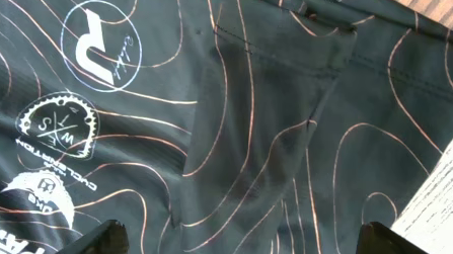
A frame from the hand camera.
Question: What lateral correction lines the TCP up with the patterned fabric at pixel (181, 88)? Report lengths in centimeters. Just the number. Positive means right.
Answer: -2.9

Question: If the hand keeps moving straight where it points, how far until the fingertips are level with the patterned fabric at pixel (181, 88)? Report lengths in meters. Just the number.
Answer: 0.080

